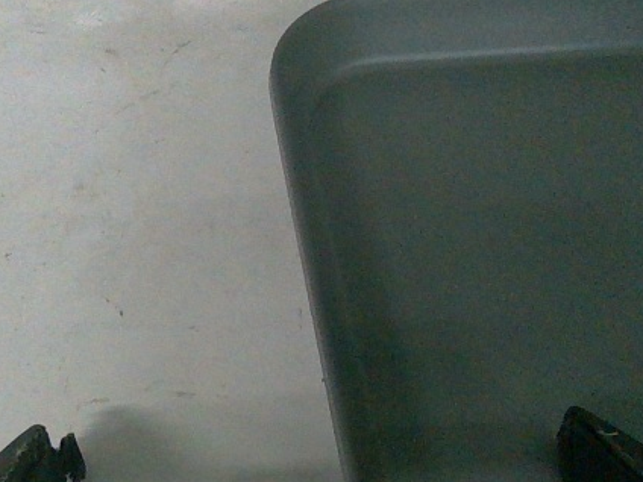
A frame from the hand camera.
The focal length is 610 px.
Any tray in view? Write 1 for yes and 0 for no.

1

